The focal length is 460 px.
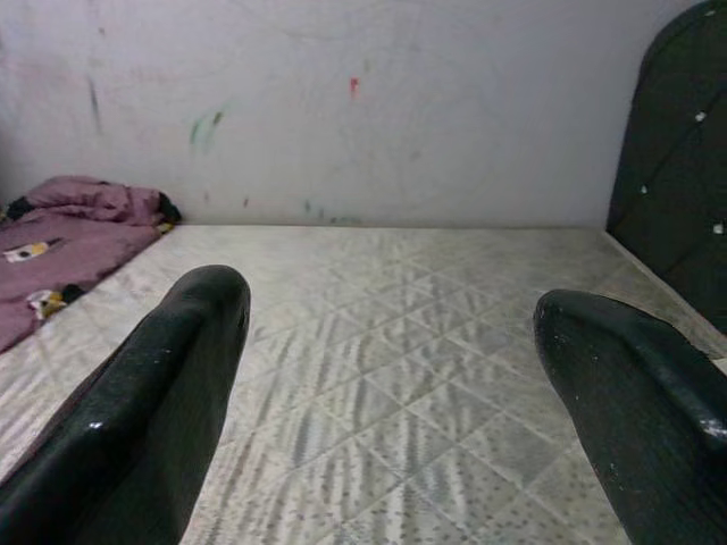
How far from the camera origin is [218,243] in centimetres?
126.9

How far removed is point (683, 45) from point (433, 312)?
78.0 cm

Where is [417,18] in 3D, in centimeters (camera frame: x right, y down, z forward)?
(12.7, -62.1, 114.2)

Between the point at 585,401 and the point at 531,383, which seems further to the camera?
the point at 531,383

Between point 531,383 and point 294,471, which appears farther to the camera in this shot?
point 531,383

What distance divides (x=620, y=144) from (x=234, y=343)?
53.65 inches

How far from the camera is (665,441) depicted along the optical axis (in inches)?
2.56

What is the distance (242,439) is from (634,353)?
646 mm

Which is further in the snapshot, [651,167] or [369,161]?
[369,161]

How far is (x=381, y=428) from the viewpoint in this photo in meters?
0.655

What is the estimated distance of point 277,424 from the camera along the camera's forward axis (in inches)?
26.21

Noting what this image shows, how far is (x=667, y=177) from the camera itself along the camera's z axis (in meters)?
1.006

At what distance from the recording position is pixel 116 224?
1.303 meters

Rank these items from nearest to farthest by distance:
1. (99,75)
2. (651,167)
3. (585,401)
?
(585,401) → (651,167) → (99,75)

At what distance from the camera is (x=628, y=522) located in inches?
2.93

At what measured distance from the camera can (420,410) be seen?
0.687 meters

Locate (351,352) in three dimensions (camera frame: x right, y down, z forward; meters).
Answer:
(-0.026, 0.146, 0.814)

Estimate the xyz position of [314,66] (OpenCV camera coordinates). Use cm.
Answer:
(-13.7, -53.4, 121.4)

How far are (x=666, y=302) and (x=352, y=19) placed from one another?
3.200ft

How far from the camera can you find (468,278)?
1055 mm

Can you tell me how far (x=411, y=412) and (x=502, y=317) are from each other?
0.328m

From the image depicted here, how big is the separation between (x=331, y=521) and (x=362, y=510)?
3.9 centimetres

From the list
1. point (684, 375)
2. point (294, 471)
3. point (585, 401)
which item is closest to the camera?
point (684, 375)
